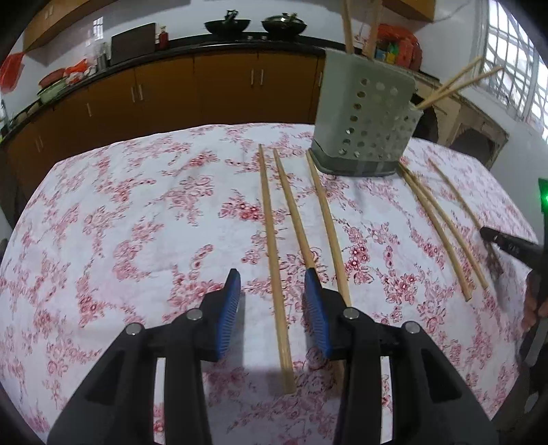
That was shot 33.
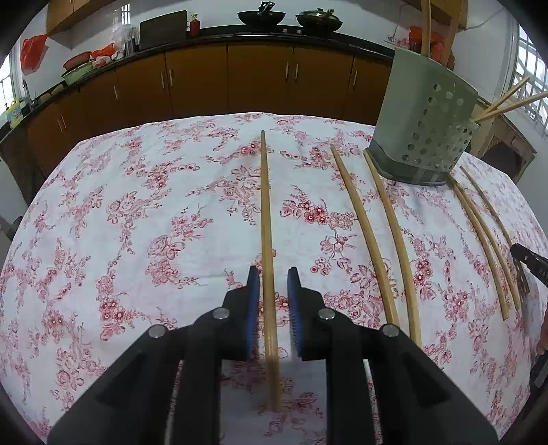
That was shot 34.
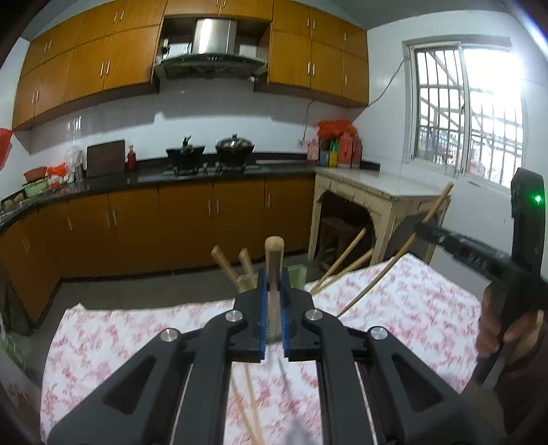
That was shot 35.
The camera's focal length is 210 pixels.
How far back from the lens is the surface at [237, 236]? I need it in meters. Approx. 1.597 m
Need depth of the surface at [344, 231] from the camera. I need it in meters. Approx. 1.365 m
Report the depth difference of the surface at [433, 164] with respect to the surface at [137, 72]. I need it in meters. Approx. 0.329 m
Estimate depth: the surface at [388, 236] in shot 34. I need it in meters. Approx. 0.159 m
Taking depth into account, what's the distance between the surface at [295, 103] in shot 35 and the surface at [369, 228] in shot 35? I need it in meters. Approx. 1.437 m
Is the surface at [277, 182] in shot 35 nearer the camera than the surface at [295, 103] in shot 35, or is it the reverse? The surface at [277, 182] in shot 35
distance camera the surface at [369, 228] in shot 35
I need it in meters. Approx. 1.470 m
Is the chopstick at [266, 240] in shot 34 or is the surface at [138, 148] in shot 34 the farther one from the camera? The surface at [138, 148] in shot 34
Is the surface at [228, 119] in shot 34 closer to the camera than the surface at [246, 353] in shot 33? No
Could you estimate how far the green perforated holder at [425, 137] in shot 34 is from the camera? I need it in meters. Approx. 0.163 m
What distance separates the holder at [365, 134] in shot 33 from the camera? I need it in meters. Approx. 0.205 m
